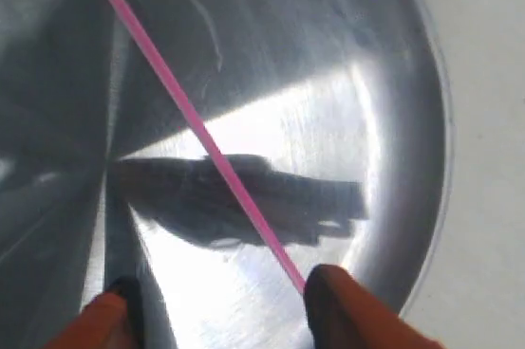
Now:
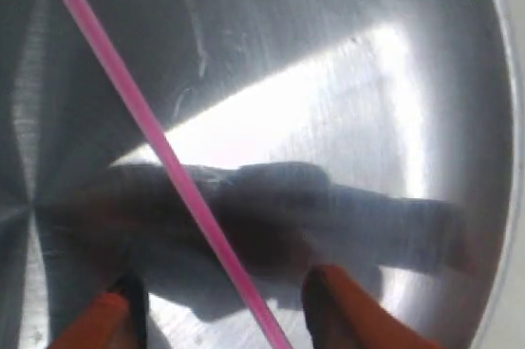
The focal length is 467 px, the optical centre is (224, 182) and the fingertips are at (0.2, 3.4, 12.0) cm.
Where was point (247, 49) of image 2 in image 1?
[250, 53]
